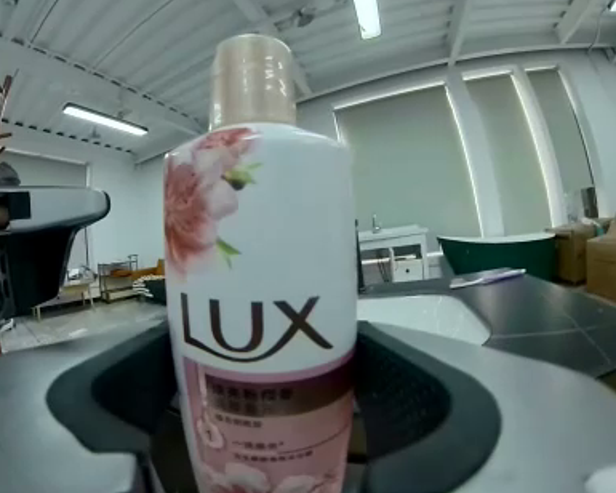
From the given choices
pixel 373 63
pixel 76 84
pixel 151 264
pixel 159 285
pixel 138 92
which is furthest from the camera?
pixel 151 264

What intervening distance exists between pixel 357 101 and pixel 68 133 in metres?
4.661

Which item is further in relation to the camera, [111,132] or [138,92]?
[111,132]

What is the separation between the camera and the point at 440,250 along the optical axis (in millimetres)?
2973

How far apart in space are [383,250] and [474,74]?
8.646 ft

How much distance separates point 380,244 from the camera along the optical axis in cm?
250.9

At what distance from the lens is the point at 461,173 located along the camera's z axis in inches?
109.27

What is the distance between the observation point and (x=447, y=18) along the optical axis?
1811 millimetres

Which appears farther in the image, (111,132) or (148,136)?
(148,136)

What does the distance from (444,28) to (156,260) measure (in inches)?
225.79

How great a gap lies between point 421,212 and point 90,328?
167.14 inches

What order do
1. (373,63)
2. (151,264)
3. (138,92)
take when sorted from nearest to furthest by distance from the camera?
(138,92) → (373,63) → (151,264)

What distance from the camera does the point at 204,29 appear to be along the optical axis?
1541mm

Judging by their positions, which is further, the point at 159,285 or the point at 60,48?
the point at 159,285

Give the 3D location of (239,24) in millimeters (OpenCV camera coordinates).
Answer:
(-563, -2041, 1602)

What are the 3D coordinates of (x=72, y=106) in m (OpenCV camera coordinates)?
(-2.498, -1.429, 1.551)

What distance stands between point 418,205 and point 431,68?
6.094 ft

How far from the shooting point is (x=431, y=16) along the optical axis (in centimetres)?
179.1

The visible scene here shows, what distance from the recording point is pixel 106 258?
11.852ft

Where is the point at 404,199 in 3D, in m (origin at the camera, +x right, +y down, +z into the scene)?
(1.230, -0.566, 3.011)

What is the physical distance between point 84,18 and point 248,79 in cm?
266.1

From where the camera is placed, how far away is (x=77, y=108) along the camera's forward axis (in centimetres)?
160.4

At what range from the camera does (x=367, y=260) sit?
9.993ft
